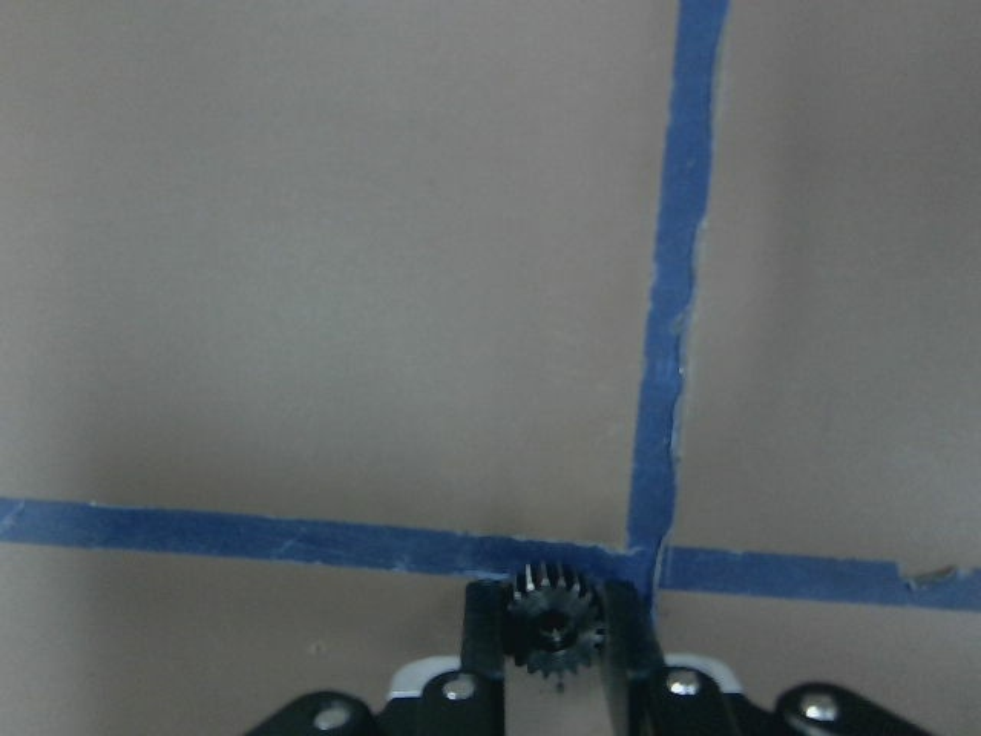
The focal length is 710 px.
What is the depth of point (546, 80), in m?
0.144
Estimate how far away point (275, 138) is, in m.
0.146
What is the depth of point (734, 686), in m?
0.112
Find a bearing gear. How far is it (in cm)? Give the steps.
Pixel: (554, 612)
Edge pixels: (555, 565), (555, 672)
Size in the image = 672 − 565 = 107 px
Real size ≈ 2.1 cm
Depth = focal length × real size ÷ size in the image = 710 × 2.1 ÷ 107 = 13.9 cm
